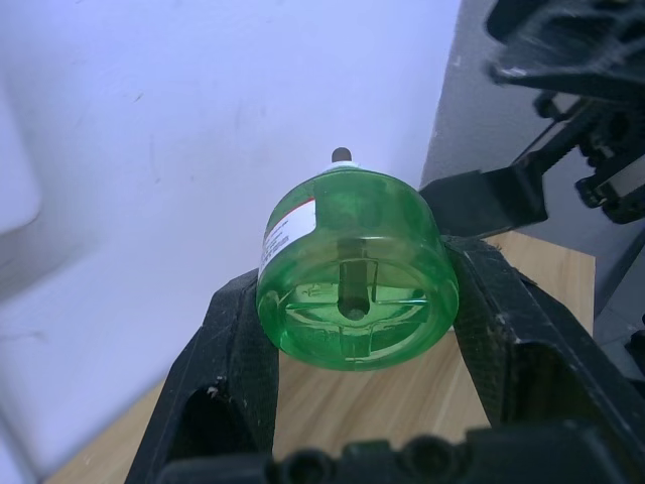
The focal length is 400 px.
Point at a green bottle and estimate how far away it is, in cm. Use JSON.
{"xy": [357, 284], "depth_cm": 7.8}
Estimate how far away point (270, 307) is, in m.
0.081
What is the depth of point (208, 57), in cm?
25.9
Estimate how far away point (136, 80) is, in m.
0.215
